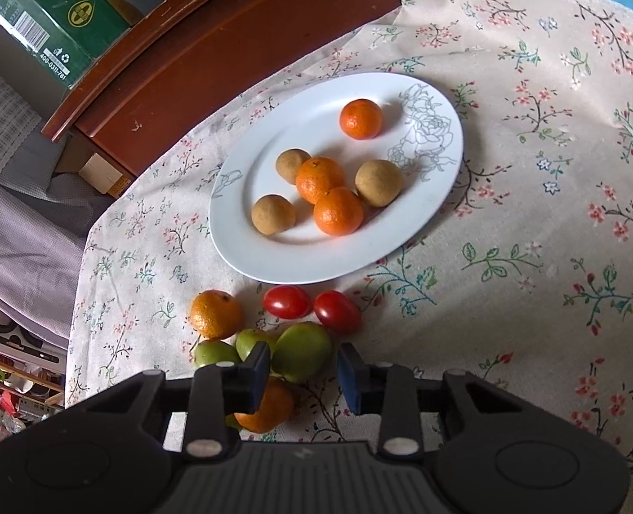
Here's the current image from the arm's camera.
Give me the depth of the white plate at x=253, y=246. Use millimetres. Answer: Close to 227 mm.
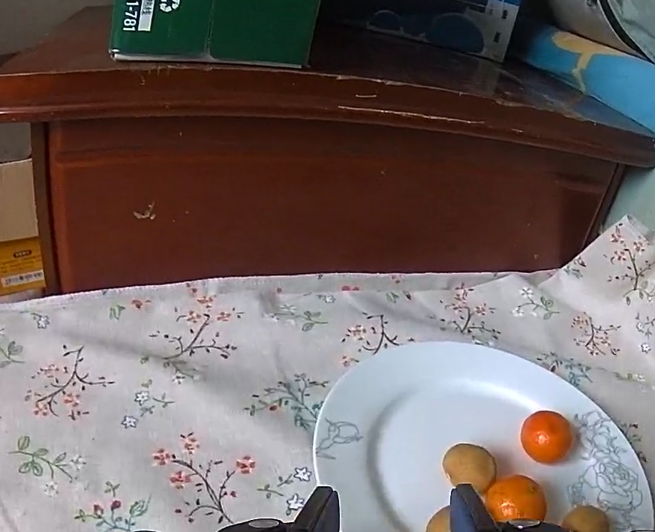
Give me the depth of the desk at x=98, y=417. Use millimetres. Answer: Close to 289 mm.
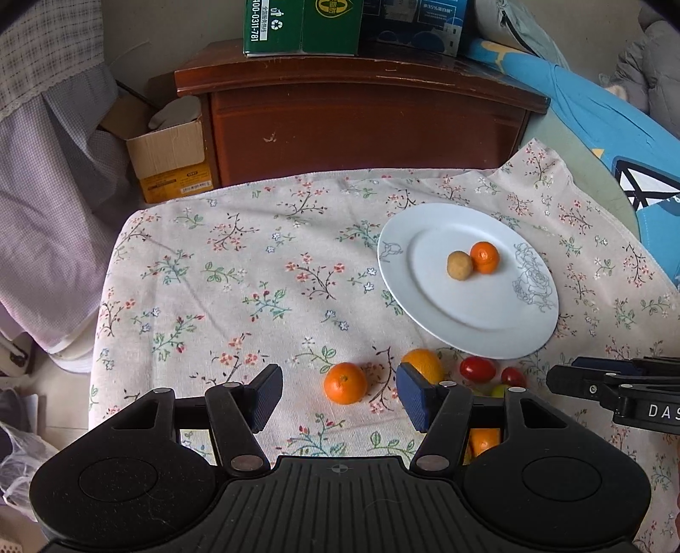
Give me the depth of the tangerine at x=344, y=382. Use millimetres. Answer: Close to 205 mm.
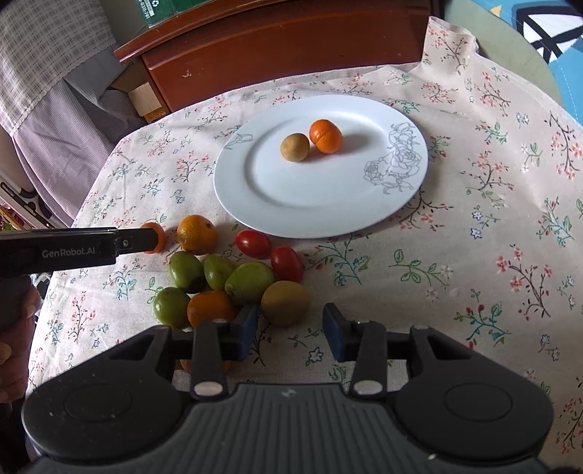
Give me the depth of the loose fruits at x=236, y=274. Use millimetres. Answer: Close to 173 mm.
